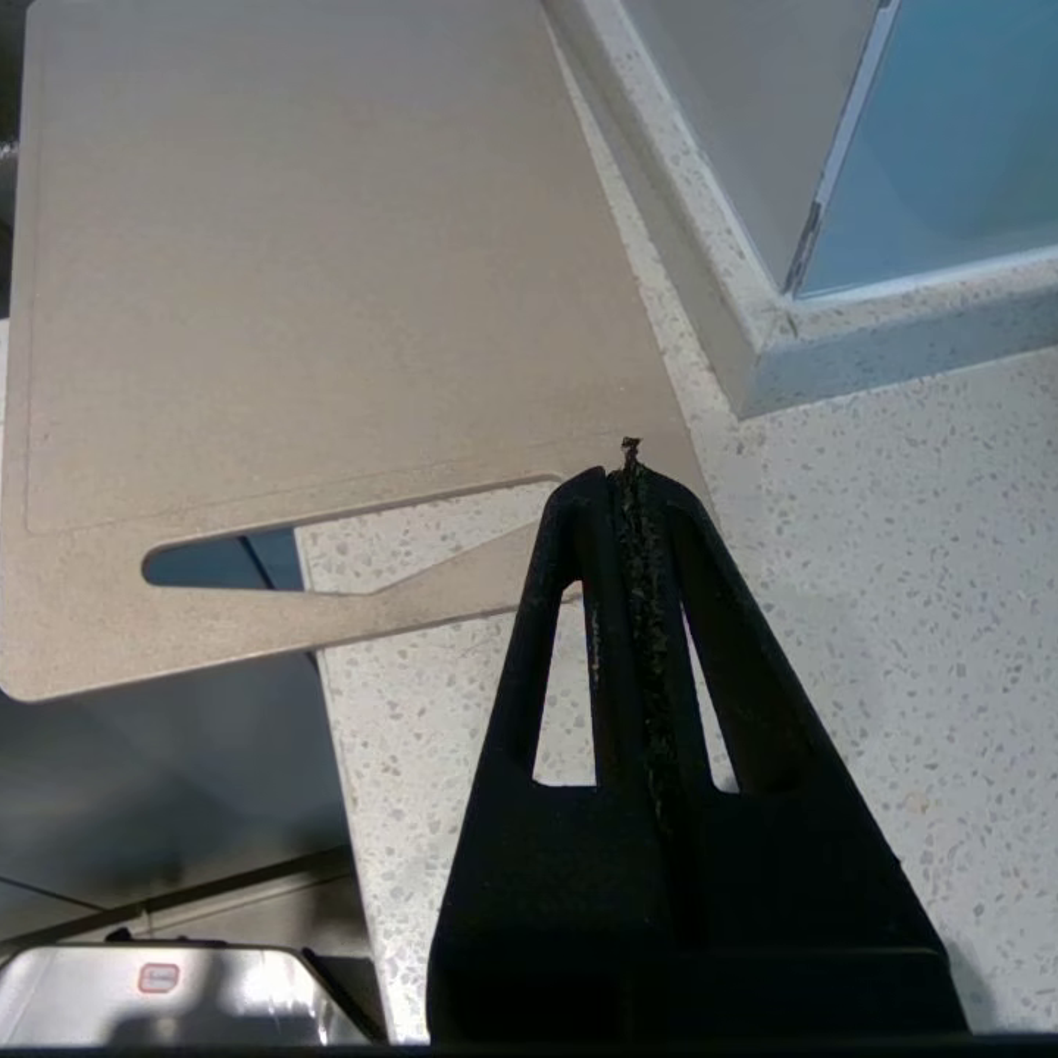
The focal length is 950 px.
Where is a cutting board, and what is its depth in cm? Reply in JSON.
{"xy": [291, 266], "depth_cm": 38.0}
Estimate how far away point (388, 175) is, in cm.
39.9
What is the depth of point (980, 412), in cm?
35.4
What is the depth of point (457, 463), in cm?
34.0
